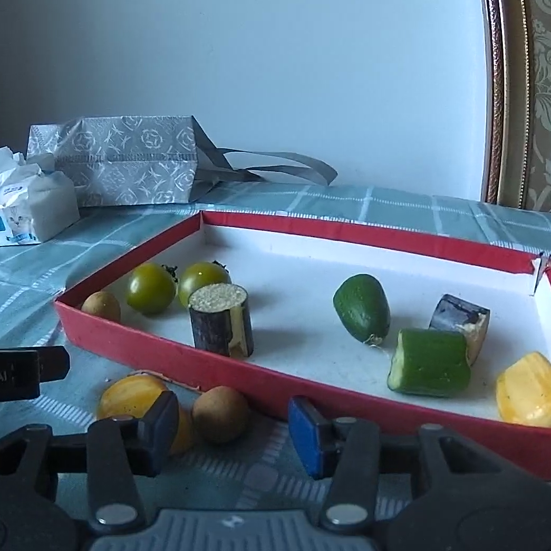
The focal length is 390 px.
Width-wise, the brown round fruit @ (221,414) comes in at 2.7 centimetres.
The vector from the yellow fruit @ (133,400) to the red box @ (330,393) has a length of 8.7 centimetres.
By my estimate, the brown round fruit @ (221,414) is 16.6 centimetres from the camera.
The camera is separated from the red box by 15.2 centimetres.
